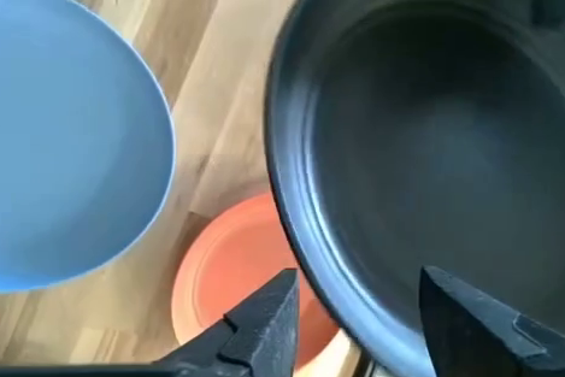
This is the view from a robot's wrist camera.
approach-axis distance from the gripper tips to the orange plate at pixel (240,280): 9.5 inches.
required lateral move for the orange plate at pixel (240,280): Left.
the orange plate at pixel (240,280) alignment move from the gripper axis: 3.7 inches to the left, 5.4 inches down.
